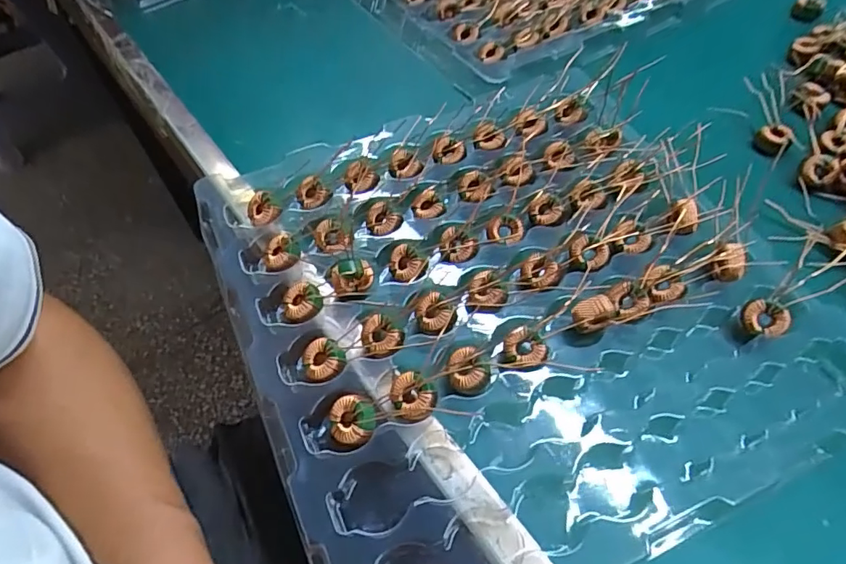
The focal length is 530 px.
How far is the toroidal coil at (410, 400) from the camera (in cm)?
25.1
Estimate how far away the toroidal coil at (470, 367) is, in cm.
26.0
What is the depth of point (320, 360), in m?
0.26
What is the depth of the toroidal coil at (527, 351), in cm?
26.5
